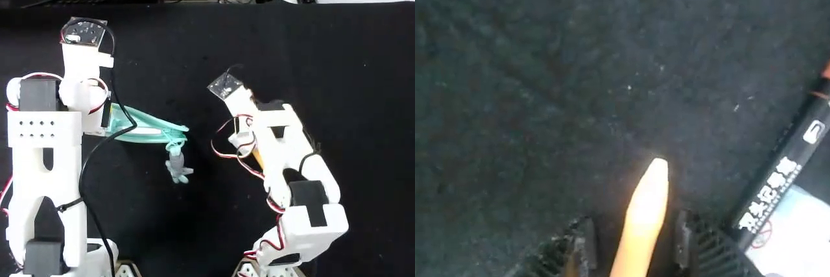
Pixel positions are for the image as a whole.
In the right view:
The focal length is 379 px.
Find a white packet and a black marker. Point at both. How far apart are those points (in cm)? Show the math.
White packet: at (807, 261), depth ≈ 13.3 cm
Black marker: at (799, 157), depth ≈ 12.3 cm
Difference across the image ≈ 3.7 cm
Depth difference = 13.3 − 12.3 = 1.0 cm
Distance = √(difference across the image² + depth difference²) = √(3.7² + 1.0²) = 3.8 cm
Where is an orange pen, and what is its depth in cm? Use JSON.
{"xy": [636, 241], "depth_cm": 12.9}
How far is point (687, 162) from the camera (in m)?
0.131
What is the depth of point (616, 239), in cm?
13.9
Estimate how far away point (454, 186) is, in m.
0.127
